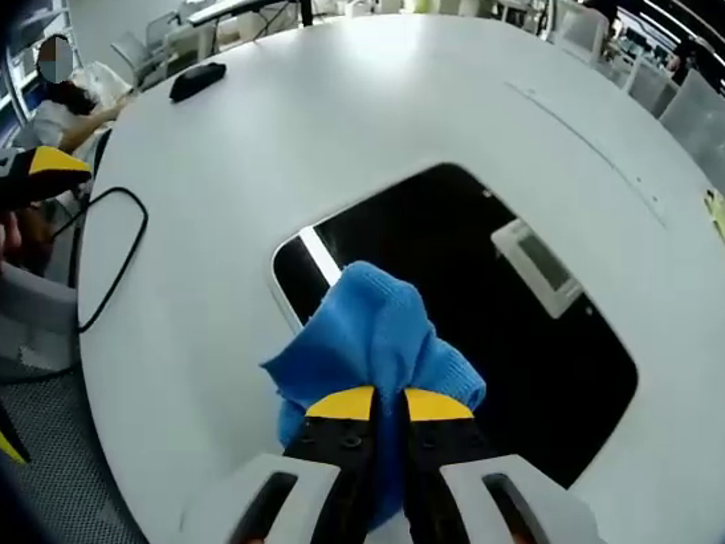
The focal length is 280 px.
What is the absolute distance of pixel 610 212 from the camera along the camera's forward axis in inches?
7.30

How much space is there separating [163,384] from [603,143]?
0.521 m

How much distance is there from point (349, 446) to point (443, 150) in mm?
223

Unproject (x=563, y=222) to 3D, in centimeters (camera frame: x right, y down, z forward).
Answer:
(16.0, -3.9, 17.9)

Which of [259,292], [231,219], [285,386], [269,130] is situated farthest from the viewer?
[269,130]

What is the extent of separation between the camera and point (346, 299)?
0.122 meters

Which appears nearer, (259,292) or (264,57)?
(259,292)

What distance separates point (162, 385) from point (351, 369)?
12.7cm

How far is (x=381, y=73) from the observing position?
0.293m

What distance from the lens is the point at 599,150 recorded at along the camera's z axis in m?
0.232

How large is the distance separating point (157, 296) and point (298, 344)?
0.127 meters

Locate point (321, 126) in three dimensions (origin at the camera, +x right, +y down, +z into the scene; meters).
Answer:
(-0.039, -0.134, 0.234)

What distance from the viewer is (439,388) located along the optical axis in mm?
107

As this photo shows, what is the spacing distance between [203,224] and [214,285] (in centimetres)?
5.5

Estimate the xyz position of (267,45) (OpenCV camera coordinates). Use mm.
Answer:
(-198, -445, 397)

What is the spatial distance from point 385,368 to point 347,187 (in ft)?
0.435

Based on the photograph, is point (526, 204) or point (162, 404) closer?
point (162, 404)

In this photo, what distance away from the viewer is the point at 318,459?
0.206 ft

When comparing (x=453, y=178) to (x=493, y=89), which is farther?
(x=493, y=89)

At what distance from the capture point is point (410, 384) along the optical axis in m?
0.109

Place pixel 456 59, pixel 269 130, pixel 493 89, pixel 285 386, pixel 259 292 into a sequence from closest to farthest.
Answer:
pixel 285 386, pixel 259 292, pixel 269 130, pixel 493 89, pixel 456 59

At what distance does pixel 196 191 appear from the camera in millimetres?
202

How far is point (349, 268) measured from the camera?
128 mm
